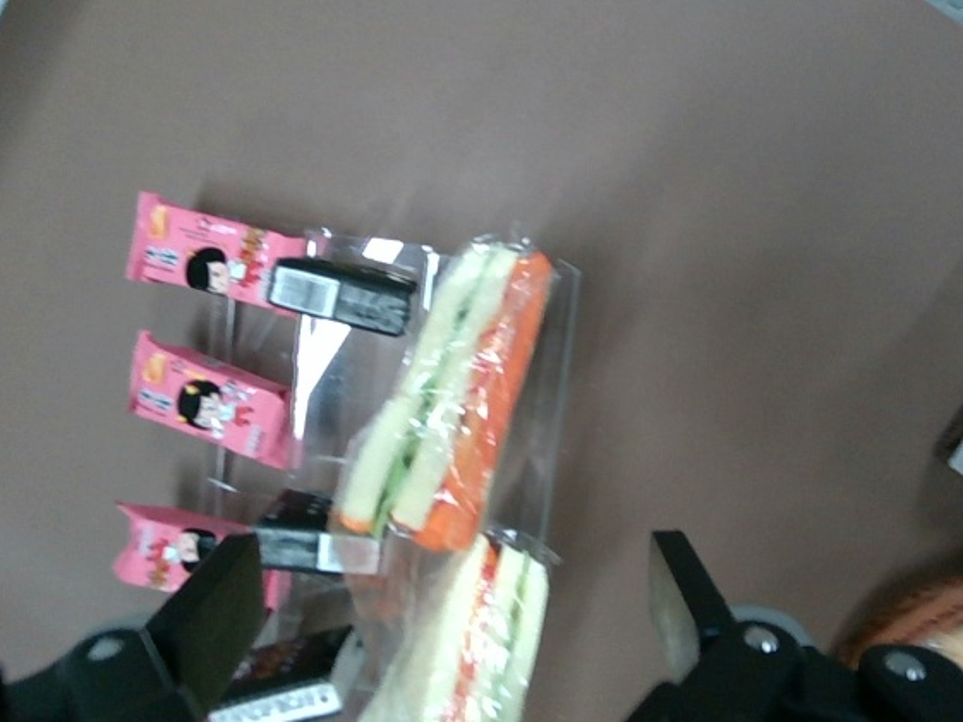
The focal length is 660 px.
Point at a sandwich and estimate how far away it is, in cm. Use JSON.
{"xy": [424, 457], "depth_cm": 24.4}
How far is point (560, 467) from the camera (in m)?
0.493
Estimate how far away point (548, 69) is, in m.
0.460
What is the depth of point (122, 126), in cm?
48.0
